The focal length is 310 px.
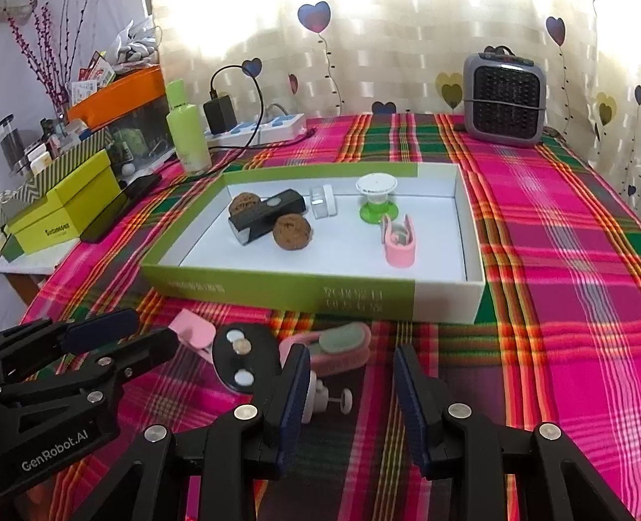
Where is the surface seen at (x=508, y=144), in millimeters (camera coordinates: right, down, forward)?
(257, -167, 347)

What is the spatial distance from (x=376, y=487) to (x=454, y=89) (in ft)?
1.982

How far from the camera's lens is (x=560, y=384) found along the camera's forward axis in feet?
0.384

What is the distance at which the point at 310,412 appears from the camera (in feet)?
0.417

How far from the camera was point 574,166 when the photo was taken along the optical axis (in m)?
0.291

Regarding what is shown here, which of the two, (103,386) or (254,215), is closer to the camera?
(103,386)

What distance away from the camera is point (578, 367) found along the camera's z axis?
0.391 ft

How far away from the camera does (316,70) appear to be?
512 millimetres

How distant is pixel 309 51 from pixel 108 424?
0.611m

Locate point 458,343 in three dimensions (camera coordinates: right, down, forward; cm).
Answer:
(7.7, 4.6, 15.4)

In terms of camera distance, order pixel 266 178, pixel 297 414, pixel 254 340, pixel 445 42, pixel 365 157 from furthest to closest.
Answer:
pixel 445 42 > pixel 365 157 > pixel 266 178 > pixel 254 340 > pixel 297 414

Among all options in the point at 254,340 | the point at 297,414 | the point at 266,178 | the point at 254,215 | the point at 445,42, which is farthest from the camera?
the point at 445,42

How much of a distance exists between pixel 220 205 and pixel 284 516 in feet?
0.939

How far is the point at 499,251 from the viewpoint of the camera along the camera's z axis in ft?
0.659

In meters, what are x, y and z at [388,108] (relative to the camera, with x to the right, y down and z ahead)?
(0.121, -0.287, 0.515)

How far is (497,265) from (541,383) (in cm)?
9.4

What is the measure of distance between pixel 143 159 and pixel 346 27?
0.497 metres

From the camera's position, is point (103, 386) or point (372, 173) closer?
point (103, 386)

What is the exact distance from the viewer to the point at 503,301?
167 millimetres

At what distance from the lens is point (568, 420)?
0.331ft

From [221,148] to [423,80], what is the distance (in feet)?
1.271

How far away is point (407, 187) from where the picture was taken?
26.6 cm
